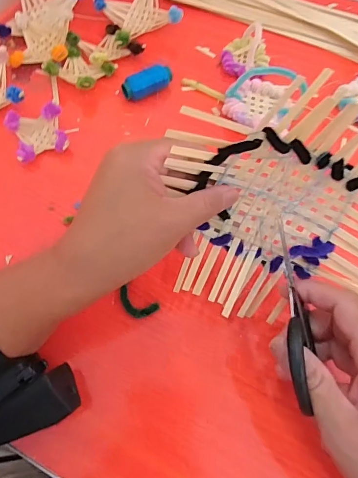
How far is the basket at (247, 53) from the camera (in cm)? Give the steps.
Edges: (219, 60), (265, 42)
Real size ≈ 5.5 cm
Size in pixels = sqrt((265 - 219)^2 + (60 - 42)^2) = 49 px
Focal length ≈ 380 px
Depth = focal length * real size / size in pixels = 380 * 5.5 / 49 = 42.7 cm
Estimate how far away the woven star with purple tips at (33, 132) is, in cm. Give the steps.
Edges: (4, 123), (60, 108)
Real size ≈ 5.9 cm
Size in pixels = sqrt((60 - 4)^2 + (123 - 108)^2) = 58 px
Depth = focal length * real size / size in pixels = 380 * 5.9 / 58 = 38.7 cm
